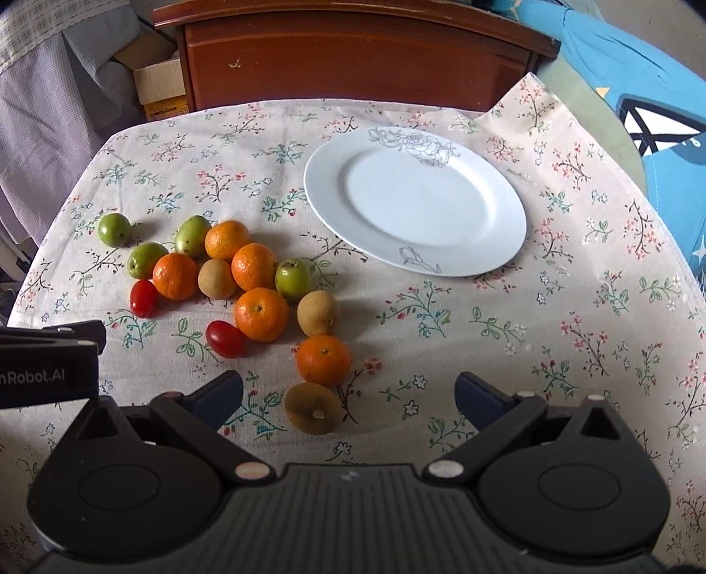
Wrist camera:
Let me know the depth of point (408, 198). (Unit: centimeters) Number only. 27.6
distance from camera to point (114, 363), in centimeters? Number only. 17.7
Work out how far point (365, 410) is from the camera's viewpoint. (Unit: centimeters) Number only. 17.8
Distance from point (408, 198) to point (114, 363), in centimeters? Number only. 26.5
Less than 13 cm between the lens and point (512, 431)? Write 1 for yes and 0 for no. 1
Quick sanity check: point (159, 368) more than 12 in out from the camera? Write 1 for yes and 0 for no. 0
